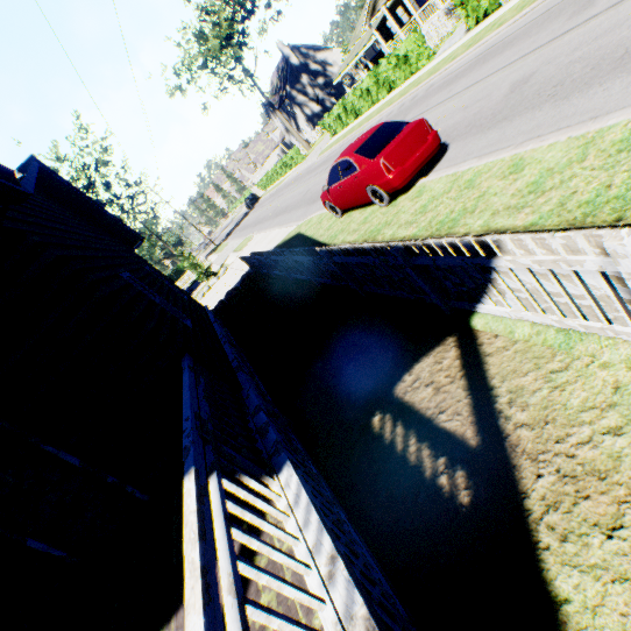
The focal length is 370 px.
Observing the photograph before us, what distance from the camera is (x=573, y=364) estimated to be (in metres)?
3.24

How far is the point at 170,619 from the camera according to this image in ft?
11.3

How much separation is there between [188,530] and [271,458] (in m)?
1.87

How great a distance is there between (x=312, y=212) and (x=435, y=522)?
15638mm

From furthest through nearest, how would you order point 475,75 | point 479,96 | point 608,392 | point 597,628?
1. point 475,75
2. point 479,96
3. point 608,392
4. point 597,628

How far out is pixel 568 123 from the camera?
592 cm

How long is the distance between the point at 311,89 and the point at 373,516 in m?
62.1

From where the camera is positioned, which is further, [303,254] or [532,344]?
[303,254]

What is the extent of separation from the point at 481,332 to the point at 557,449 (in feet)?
5.48

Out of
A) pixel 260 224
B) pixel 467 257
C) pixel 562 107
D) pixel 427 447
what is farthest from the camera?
pixel 260 224

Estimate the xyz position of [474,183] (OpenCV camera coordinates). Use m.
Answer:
(2.94, -2.44, 6.76)

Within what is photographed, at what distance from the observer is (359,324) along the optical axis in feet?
22.1

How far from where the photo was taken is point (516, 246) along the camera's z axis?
2906mm

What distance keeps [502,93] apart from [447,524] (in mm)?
10049

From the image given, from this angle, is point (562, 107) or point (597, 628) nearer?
point (597, 628)

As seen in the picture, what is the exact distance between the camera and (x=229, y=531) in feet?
6.96

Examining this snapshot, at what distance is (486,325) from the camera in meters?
4.29

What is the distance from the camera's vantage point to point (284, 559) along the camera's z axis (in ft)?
7.74

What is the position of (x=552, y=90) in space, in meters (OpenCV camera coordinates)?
(4.67, -4.43, 7.15)

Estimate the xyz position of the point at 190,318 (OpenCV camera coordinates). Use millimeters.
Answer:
(-2828, 61, 8549)

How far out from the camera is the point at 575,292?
2877mm

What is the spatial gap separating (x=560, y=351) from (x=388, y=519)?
2296 millimetres
